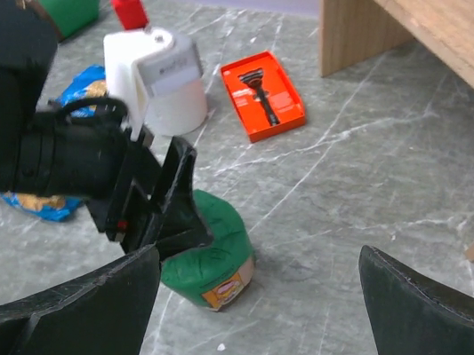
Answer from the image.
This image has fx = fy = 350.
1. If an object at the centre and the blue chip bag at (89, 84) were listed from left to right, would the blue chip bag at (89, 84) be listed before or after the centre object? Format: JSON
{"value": "before"}
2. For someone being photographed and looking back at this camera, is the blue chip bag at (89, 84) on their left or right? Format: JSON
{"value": "right"}
